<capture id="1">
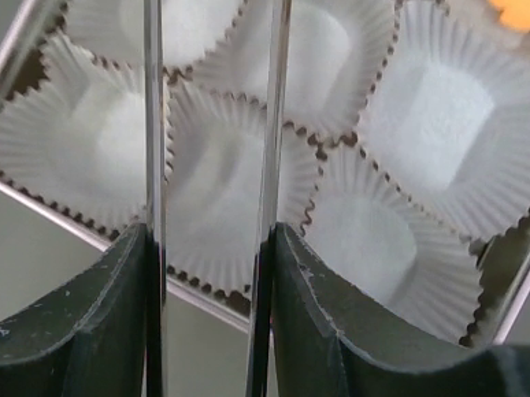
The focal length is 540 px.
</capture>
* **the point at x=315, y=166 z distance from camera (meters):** 0.185
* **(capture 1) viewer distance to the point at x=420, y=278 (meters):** 0.205
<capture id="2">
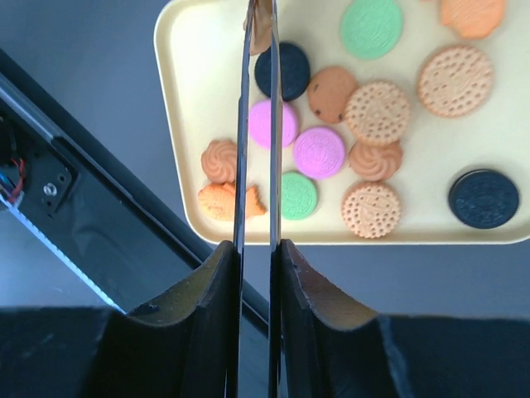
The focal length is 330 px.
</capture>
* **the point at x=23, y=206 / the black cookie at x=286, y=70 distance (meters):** 0.361
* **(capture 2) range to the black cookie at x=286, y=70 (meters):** 0.258
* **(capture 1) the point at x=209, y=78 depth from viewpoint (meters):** 0.191
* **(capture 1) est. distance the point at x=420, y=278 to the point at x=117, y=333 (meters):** 0.142
